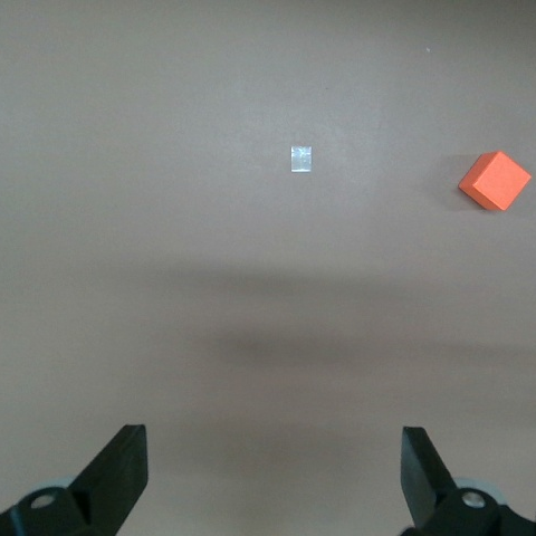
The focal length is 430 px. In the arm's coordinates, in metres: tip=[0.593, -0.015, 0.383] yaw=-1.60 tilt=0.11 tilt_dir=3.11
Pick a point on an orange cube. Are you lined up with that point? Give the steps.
Orange cube: pixel (496, 179)
Spot straight below the gripper: (294, 261)
Error right in the picture ≈ 0.231 m
Error up in the picture ≈ 0.097 m
Picture right, in the arm's axes = (cos(yaw), sin(yaw)) = (cos(-1.60), sin(-1.60)) = (-0.029, -1.000)
Picture up, in the arm's axes = (-sin(yaw), cos(yaw)) = (1.000, -0.029)
Move = error right · picture right + error up · picture up = 0.231 · (-0.029, -1.000) + 0.097 · (1.000, -0.029) = (0.090, -0.234) m
New position = tip + move = (0.593, -0.015) + (0.090, -0.234) = (0.683, -0.249) m
Distance to move = √(0.090² + (-0.234)²) = 0.251 m
Lined up (within 0.02 m)? 0.251 ≥ 0.02, so no
